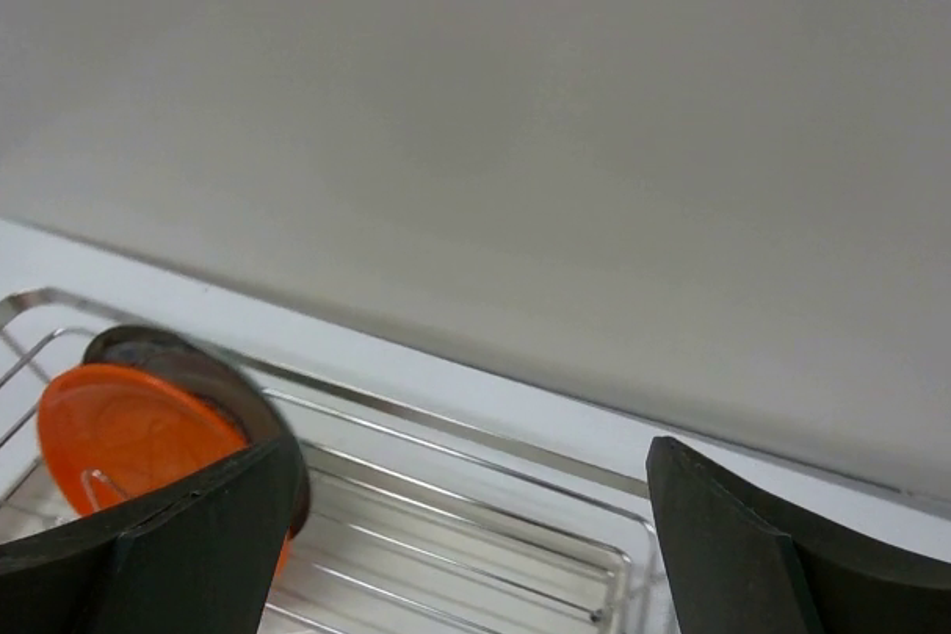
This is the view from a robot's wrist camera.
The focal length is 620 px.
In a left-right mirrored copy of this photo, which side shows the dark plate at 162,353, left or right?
right

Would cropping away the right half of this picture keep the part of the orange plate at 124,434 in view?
yes

